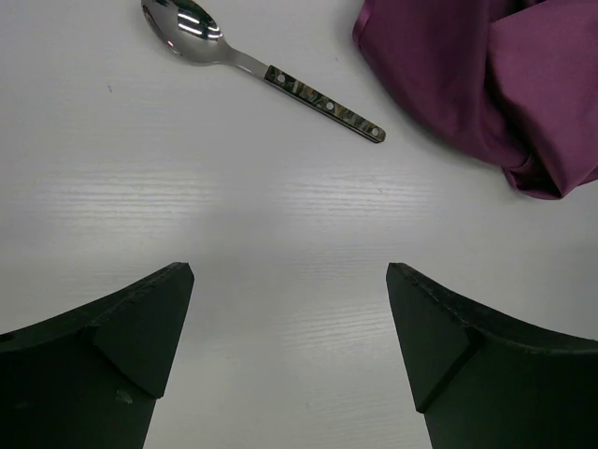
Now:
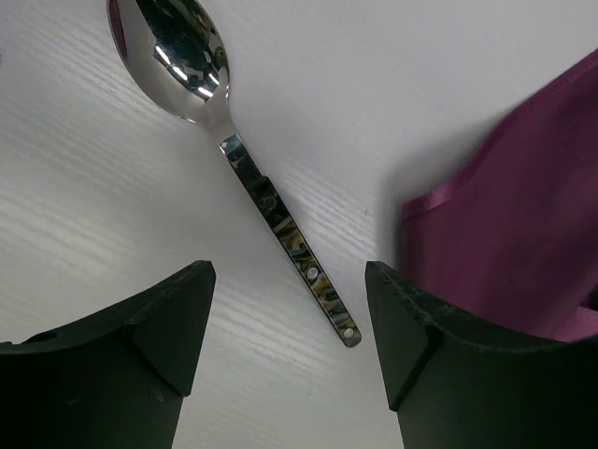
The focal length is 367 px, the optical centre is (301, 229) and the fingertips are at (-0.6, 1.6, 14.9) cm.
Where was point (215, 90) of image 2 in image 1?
[217, 33]
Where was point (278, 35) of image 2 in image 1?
out of view
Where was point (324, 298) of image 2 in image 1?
[347, 118]
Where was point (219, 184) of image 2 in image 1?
[249, 87]
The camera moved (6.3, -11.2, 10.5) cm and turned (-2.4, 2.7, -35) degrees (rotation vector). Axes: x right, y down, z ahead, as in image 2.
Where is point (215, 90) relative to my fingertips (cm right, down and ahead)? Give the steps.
Same point in image 1: (217, 33)
Lens distortion: small
With the camera's turn undone = (217, 33) rotated by (2.4, -2.7, 35) degrees = (334, -6)
Parallax in x = 334 - 215 = 119 px
Pixels from centre = 334 - 301 = 33 px
Depth = (focal length · move right - pixels from centre · move ahead) / parallax = (367 · 6.3 - 33 · 10.5) / 119 = (2312.1 - 346.5) / 119 = 1965.6 / 119 = 16.5 cm
Right of the camera = (x - centre x) · depth / focal length = (215 - 301) · 16.5 / 367 = -3.9 cm
Down from the camera = (y - centre y) · depth / focal length = (90 - 229) · 16.5 / 367 = -6.2 cm
From the fingertips = (right, down, depth) - fingertips = (-3.9, -6.2, 16.5) - (-0.6, 1.6, 14.9) = (-3.3, -7.8, 1.6) cm
Between the fingers? no
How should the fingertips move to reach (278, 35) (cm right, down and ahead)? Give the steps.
Same point in image 1: out of view, so can't triangulate
Depth by eye ≈ 17.2 cm
Right of the camera = (x - centre x) · depth / focal length = (278 - 301) · 17.2 / 367 = -1.1 cm
Down from the camera = (y - centre y) · depth / focal length = (35 - 229) · 17.2 / 367 = -9.1 cm
From the fingertips = (right, down, depth) - fingertips = (-1.1, -9.1, 17.2) - (-0.6, 1.6, 14.9) = (-0.5, -10.7, 2.3) cm
Between the fingers? no
